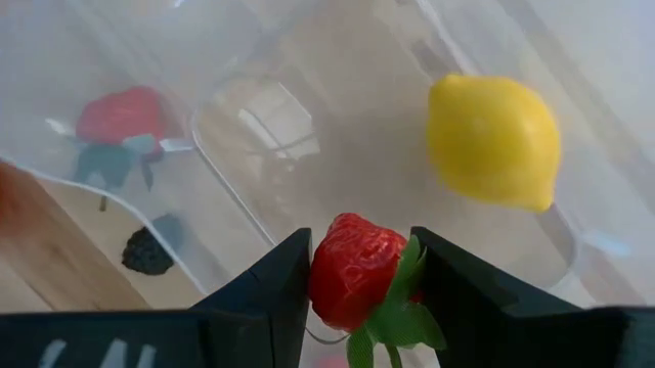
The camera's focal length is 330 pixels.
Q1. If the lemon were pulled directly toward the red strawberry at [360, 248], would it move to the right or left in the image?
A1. left

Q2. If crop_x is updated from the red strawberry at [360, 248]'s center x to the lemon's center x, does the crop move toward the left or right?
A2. right

